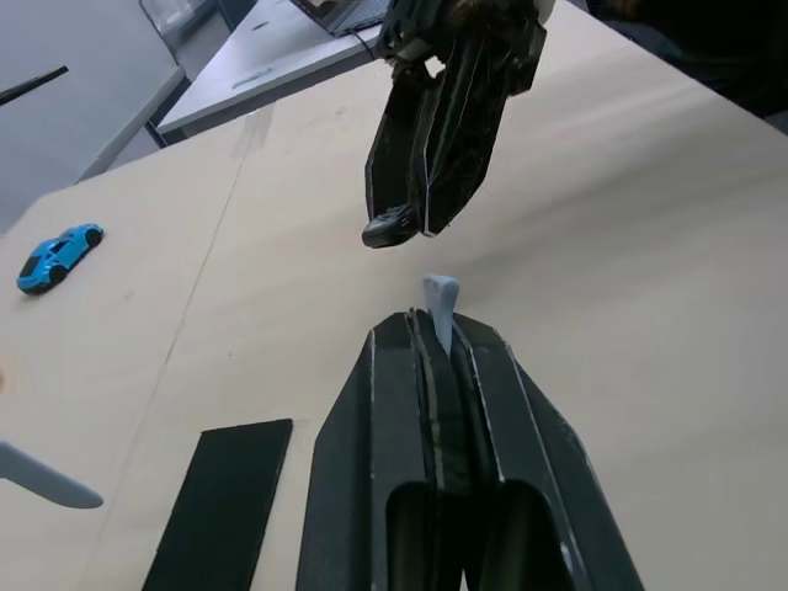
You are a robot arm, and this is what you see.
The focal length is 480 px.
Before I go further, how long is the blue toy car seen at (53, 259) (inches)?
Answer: Around 3.7 in, longest side.
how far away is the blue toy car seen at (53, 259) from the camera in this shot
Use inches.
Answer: 19.0 in, roughly.
